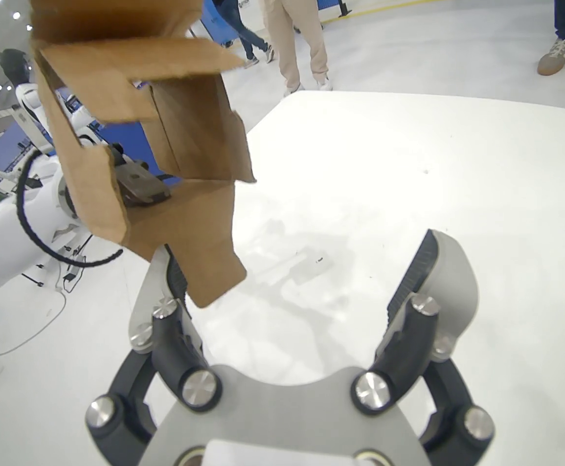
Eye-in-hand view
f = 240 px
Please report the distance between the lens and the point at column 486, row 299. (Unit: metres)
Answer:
0.235
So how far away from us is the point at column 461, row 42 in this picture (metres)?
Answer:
1.481
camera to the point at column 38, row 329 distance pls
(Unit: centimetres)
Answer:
213.1
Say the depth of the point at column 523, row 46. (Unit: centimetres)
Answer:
120.4
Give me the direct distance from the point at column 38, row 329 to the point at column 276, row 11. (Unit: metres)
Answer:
3.464
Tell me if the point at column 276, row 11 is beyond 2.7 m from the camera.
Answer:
No
